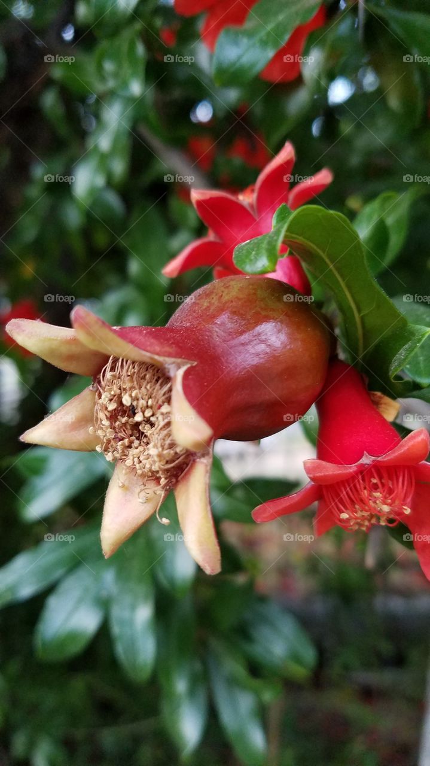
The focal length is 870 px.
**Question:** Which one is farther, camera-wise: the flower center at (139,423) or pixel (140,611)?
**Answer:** pixel (140,611)

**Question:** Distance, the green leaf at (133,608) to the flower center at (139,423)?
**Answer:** about 0.11 meters

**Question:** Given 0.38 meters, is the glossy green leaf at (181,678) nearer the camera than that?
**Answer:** yes

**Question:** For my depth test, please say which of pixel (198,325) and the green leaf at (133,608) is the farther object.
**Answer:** the green leaf at (133,608)

